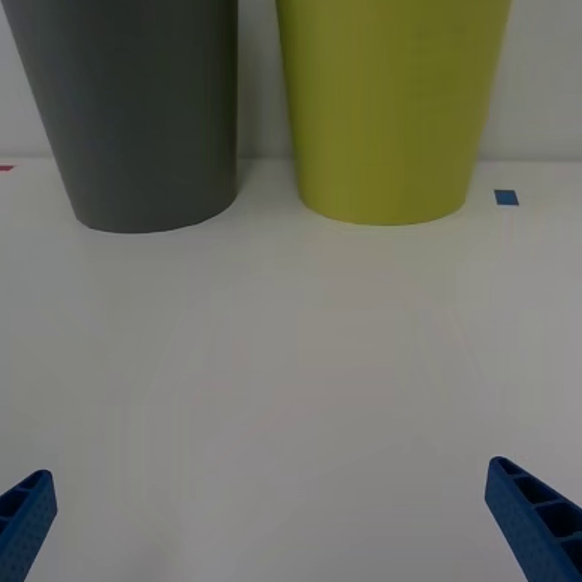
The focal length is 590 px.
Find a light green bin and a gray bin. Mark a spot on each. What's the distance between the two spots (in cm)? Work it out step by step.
Light green bin: pixel (394, 62), depth ≈ 42.1 cm
Gray bin: pixel (132, 78), depth ≈ 43.3 cm
Gap across the image ≈ 19.2 cm
Depth gap = 43.3 - 42.1 = 1.2 cm
Straight-line distance = √(gap across the image² + depth gap²) = √(19.2² + 1.2²) = 19.2 cm
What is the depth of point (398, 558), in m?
0.236
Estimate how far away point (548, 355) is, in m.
0.342
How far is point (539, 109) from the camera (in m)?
0.590
